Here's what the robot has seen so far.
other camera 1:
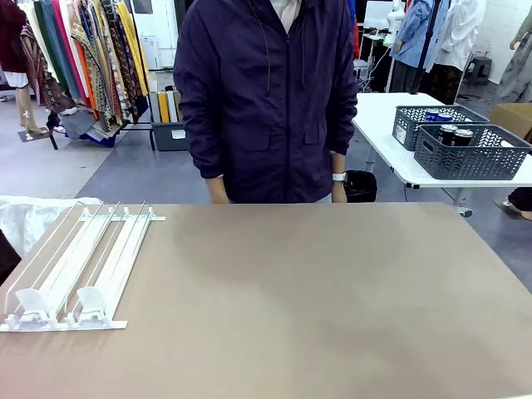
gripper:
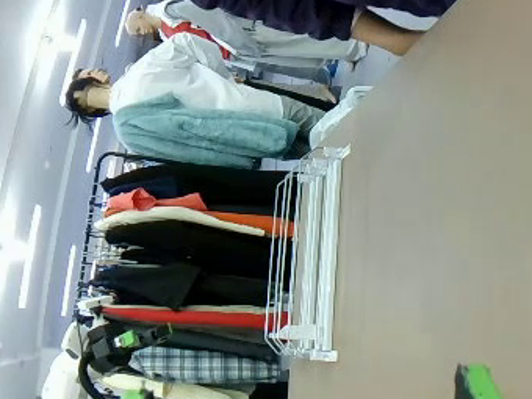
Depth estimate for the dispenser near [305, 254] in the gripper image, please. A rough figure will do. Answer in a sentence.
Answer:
The camera is separated from the dispenser near [305, 254] in the gripper image by 118 centimetres.
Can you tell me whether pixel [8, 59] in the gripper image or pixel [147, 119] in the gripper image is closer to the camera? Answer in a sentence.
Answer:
In the depth comparison of pixel [8, 59] in the gripper image and pixel [147, 119] in the gripper image, the closer one is pixel [147, 119] in the gripper image.
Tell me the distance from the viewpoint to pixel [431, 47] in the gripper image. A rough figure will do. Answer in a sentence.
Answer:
Pixel [431, 47] in the gripper image sits 75 centimetres from the camera.
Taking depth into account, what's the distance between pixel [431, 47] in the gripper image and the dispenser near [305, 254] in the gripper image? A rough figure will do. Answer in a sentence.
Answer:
distance from pixel [431, 47] in the gripper image to the dispenser near [305, 254] in the gripper image is roughly 56 centimetres
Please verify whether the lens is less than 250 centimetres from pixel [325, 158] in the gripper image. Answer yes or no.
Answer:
yes
